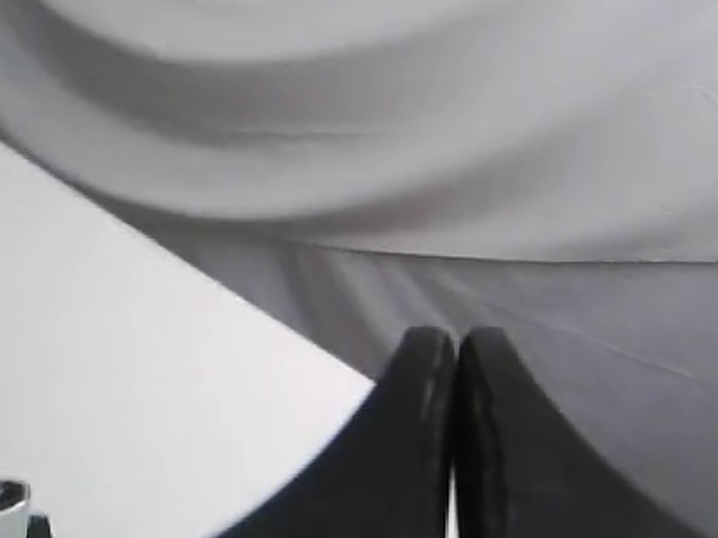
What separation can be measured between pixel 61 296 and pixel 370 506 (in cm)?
83.8

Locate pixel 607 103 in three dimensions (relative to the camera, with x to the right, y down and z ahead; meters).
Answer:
(0.336, -0.224, 1.160)

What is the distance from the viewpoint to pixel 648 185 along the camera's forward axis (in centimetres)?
116.0

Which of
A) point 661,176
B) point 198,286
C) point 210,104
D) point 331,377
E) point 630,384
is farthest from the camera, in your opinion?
point 210,104

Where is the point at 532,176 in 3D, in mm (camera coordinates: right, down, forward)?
(246, -131, 1235)

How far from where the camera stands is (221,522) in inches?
25.87

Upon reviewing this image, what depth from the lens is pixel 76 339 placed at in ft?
2.669

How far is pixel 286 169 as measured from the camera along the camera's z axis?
4.647 ft

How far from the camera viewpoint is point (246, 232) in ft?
4.925

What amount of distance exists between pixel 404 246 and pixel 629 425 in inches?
16.70

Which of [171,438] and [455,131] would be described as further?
[455,131]

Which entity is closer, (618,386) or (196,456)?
(196,456)

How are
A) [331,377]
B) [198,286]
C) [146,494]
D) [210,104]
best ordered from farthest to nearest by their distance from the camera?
[210,104] > [198,286] > [331,377] > [146,494]

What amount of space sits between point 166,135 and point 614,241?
29.03 inches

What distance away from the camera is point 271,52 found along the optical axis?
132.2 centimetres

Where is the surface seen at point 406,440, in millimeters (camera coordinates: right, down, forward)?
(5, 17, 88)

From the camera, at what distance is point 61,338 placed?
81.3 cm

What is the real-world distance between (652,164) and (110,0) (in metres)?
0.838

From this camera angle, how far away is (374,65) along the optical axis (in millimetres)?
1288

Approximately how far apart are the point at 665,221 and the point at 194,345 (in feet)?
2.172

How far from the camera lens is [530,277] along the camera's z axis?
1282mm

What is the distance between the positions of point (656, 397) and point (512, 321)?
23.0 cm

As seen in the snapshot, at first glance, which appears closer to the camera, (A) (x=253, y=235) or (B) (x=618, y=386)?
(B) (x=618, y=386)
